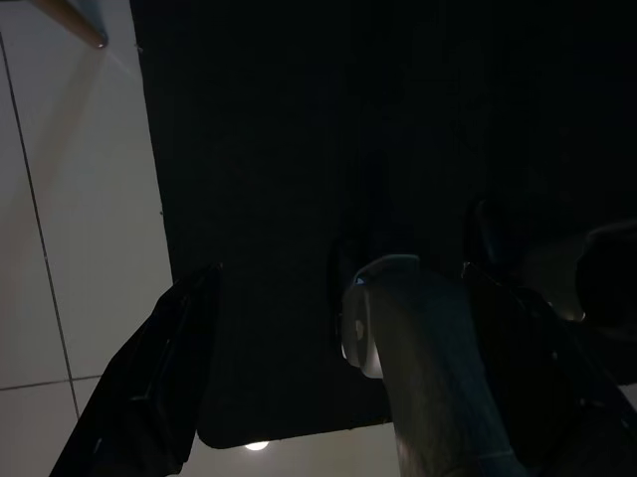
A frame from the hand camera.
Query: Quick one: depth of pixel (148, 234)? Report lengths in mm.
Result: The depth is 663 mm.
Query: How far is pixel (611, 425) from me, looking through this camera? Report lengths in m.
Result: It's 0.062 m away.
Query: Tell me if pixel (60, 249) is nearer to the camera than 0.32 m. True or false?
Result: False
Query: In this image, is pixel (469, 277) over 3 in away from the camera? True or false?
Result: True
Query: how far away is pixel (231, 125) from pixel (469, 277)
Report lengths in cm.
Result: Around 55.1 cm, point to point.
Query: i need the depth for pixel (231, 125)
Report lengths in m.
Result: Its depth is about 0.596 m.
